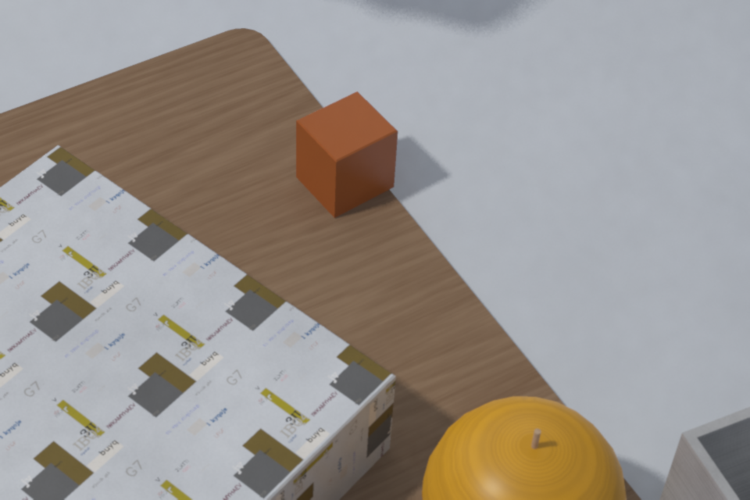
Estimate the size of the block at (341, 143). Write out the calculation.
Physical size ~ 5.1 cm
Edge pixels: (323, 107), (369, 199)
Size in pixels = sqrt((369 - 323)**2 + (199 - 107)**2) = 103 px
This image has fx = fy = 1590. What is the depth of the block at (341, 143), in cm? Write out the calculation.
Depth = focal length * physical size / size in pixels = 1590 * 5.1 / 103 = 78.7 cm
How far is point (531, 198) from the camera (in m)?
0.798
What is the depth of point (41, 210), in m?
0.703
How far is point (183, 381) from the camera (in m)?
0.646
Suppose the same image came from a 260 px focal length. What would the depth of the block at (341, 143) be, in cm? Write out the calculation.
Depth = focal length * physical size / size in pixels = 260 * 5.1 / 103 = 12.9 cm
